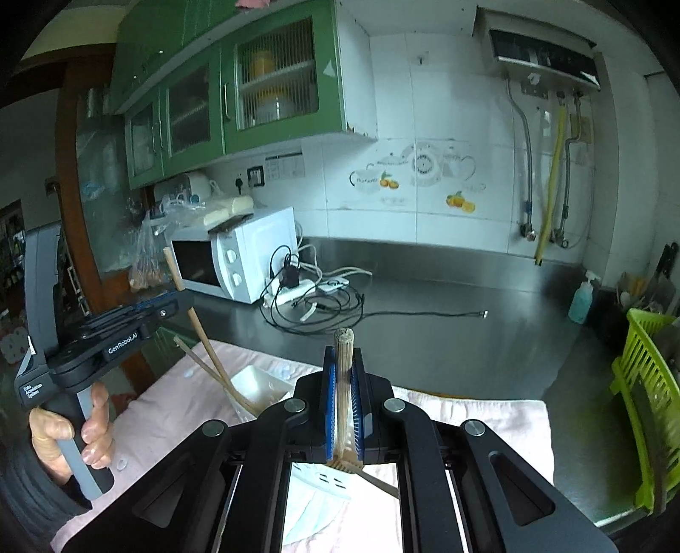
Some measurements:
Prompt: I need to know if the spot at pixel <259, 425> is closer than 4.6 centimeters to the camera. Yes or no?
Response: no

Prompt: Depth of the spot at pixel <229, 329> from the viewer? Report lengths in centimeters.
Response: roughly 68.1 centimeters

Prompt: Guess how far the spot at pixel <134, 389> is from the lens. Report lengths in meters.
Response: roughly 1.111 meters

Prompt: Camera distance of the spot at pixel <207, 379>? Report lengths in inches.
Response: roughly 19.0 inches

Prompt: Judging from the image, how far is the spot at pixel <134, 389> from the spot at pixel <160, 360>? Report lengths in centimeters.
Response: roughly 53.0 centimeters

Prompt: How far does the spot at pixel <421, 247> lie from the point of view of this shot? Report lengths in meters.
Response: roughly 0.851 meters

